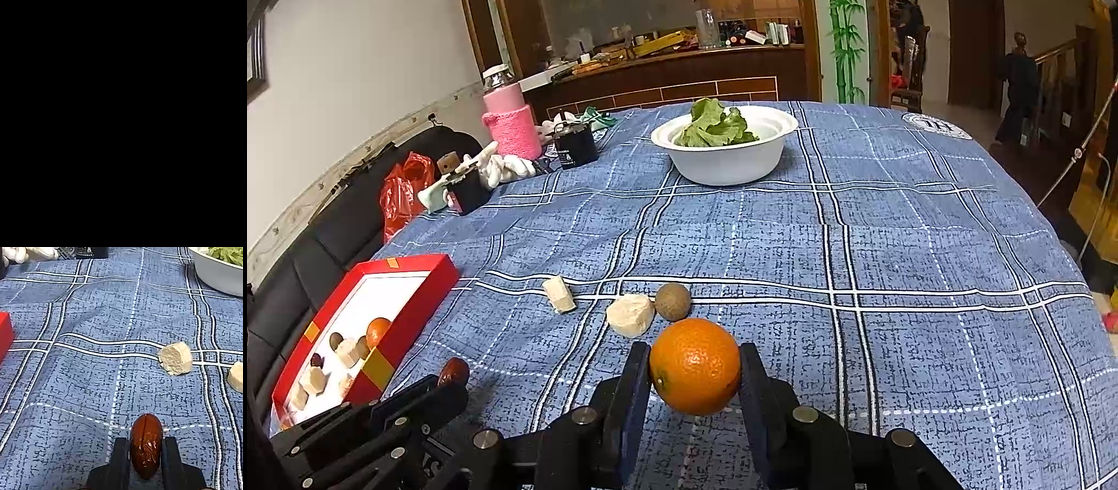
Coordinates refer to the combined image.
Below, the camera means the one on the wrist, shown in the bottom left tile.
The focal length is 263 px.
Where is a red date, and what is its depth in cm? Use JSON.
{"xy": [145, 451], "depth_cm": 11.5}
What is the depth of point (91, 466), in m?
0.14
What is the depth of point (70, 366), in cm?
20.0
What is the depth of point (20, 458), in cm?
13.4
